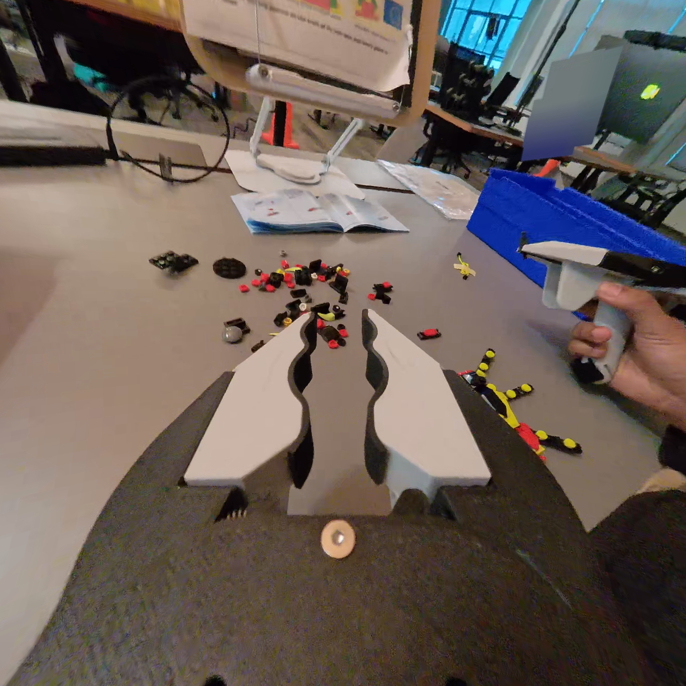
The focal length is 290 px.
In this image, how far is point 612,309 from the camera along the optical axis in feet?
0.93

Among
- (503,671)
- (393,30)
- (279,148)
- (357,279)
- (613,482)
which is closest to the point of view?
(503,671)

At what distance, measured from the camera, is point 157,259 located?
26.2 cm

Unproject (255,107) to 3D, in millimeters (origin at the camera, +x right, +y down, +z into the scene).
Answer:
(-1075, -2916, 3556)

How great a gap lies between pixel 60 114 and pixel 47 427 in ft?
1.84

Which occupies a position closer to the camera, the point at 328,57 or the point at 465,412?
the point at 465,412

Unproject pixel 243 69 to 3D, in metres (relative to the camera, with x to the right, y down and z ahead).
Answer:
(-0.114, -0.313, 0.330)

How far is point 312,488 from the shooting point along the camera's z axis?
179 millimetres

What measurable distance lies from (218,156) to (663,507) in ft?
2.29

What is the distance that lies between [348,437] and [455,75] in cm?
318.2

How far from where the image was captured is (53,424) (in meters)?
0.17

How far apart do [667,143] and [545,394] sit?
7.35m

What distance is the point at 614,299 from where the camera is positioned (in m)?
0.26

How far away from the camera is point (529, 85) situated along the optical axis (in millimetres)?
3157

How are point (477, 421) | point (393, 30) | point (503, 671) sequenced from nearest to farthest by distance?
point (503, 671), point (477, 421), point (393, 30)

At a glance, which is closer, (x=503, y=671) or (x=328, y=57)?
(x=503, y=671)

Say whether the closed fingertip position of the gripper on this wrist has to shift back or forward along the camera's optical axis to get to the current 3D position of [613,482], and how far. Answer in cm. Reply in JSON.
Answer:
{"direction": "forward", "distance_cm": 8.9}

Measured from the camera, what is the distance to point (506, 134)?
2135 mm

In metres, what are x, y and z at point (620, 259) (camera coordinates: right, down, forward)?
(0.243, -0.073, 0.252)

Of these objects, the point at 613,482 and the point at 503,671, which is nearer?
the point at 503,671

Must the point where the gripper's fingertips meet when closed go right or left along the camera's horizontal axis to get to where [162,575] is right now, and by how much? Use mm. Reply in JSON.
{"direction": "left", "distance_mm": 29}

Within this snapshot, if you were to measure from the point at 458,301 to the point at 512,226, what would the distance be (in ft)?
0.74

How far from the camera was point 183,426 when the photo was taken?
0.247 ft

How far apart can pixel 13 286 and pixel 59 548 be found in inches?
8.06

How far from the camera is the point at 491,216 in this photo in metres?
0.51

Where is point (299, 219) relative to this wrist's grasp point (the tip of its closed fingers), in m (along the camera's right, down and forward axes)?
(-0.058, -0.153, 0.238)

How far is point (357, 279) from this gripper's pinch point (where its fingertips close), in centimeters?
20.7
